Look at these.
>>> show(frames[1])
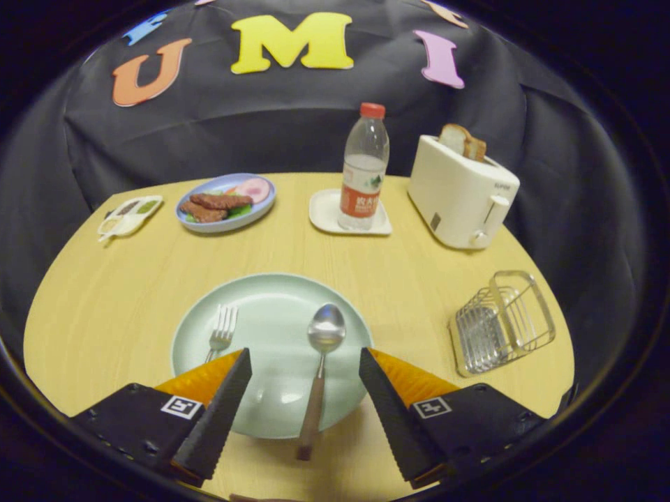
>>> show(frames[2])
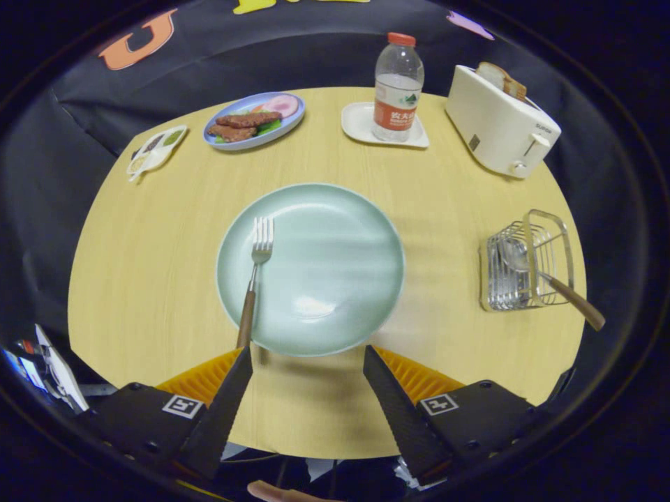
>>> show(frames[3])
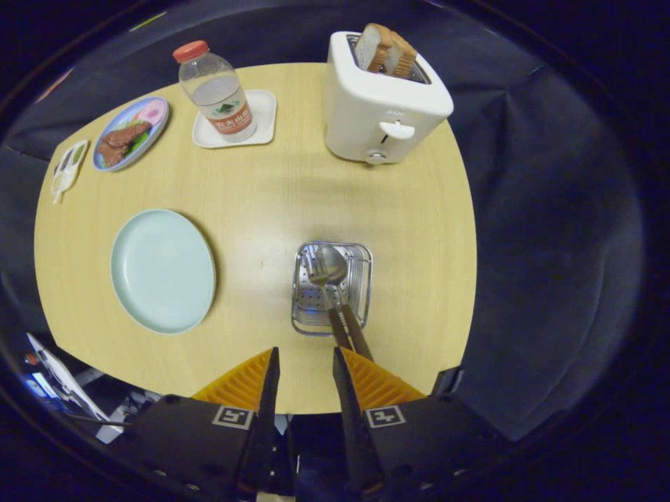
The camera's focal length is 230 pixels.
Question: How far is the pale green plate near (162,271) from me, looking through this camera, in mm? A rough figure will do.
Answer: 268mm.

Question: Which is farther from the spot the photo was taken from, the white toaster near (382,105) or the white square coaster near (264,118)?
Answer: The white square coaster.

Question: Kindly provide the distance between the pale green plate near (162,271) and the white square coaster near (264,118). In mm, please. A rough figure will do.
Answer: 322mm.

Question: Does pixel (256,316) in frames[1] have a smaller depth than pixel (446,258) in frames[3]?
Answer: Yes.

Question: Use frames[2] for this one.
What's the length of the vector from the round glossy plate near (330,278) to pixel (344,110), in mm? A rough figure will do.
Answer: 356mm.

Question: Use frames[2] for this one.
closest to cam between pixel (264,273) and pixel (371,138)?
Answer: Pixel (264,273).

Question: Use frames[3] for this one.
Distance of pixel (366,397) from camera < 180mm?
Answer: Yes.

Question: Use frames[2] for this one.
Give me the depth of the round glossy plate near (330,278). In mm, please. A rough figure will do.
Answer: 246mm.

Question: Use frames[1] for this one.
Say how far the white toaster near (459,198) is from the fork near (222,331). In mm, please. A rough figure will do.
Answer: 376mm.

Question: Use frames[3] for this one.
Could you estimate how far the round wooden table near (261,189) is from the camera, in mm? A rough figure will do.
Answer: 299mm.

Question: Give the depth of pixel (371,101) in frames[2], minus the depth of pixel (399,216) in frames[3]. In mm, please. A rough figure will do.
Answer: 50mm.

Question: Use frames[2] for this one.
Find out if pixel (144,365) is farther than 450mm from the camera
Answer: No.

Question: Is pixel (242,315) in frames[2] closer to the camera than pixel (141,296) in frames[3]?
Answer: Yes.

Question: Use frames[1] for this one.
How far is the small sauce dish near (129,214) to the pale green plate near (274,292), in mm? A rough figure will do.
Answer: 436mm.

